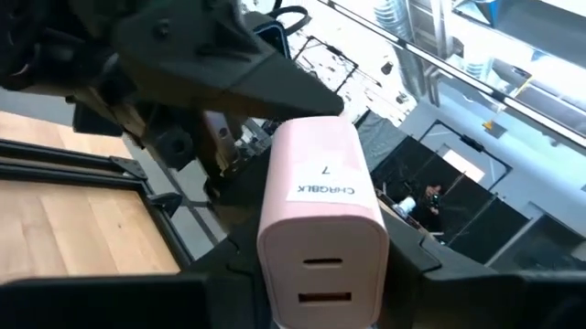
Q1. Tell me the distance between the camera and the pink charger seen at 320,219. Measure in mm. Roughly is fine.
A1. 64

Q2. camera distance: the point at 87,140 less than the point at 485,230? Reply YES or NO.
A2. YES

Q3. What is the true 3D distance from the point at 254,54 to the point at 485,230 in mm? Roughly is fine.
A3. 4016

Q4. camera to the point at 103,187 distance pls
Measure in mm. Roughly is fine.
A4. 534

Q5. Distance of the point at 254,54 from the lens in mm? Roughly is fine.
A5. 118

Q6. From the camera's point of view, is the point at 163,214 more than 1000 mm away? Reply YES or NO.
A6. NO

Q7. The point at 535,217: more than 2000 mm from the lens or not? Reply YES or NO.
A7. YES

Q8. What's the distance to the point at 52,226 from the camera position in mm? Roughly is fine.
A8. 409

